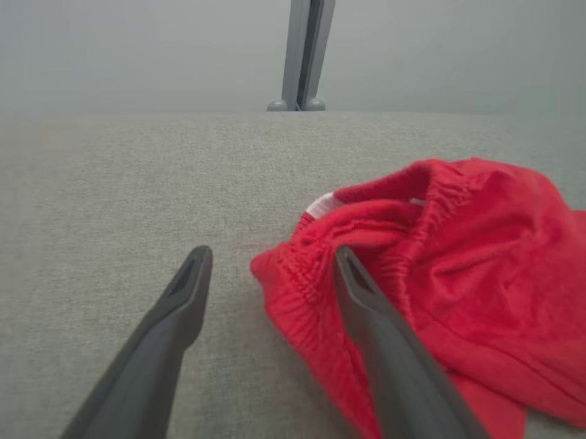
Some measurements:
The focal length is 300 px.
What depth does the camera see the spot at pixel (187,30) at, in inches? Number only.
18.0
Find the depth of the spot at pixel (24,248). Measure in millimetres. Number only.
154
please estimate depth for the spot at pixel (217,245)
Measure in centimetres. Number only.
17.0
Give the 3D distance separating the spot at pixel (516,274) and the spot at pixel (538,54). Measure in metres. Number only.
0.687
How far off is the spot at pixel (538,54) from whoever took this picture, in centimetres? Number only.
59.2
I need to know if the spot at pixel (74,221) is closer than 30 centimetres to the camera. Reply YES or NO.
YES
